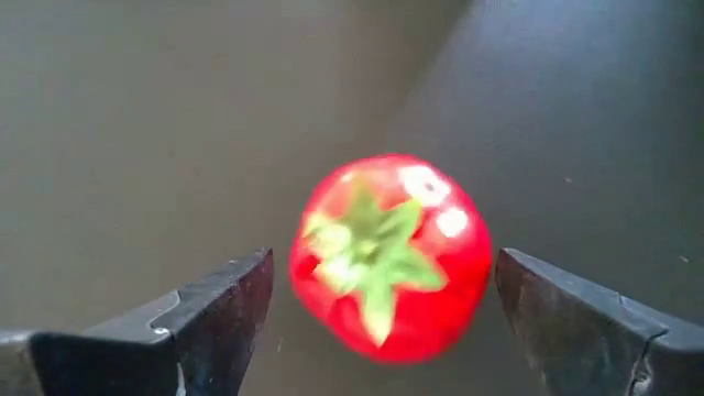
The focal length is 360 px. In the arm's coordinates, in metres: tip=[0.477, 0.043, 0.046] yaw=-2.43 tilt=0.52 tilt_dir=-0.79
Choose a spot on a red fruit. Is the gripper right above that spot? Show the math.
Red fruit: at (392, 251)
Going straight down, the gripper lands at: (388, 264)
Error right in the picture ≈ 0.001 m
Error up in the picture ≈ 0.003 m
Picture right, in the arm's axes = (cos(yaw), sin(yaw)) = (cos(-2.43), sin(-2.43)) = (-0.757, -0.653)
Picture up, in the arm's axes = (-sin(yaw), cos(yaw)) = (0.653, -0.757)
Move = error right × picture right + error up × picture up = 0.001 × (-0.757, -0.653) + 0.003 × (0.653, -0.757) = (0.001, -0.003) m
Target = tip + move = (0.477, 0.043) + (0.001, -0.003) = (0.478, 0.040) m
Distance to move = √(0.001² + (-0.003)²) = 0.003 m
Lined up (within 0.02 m)? 0.003 < 0.02, so yes
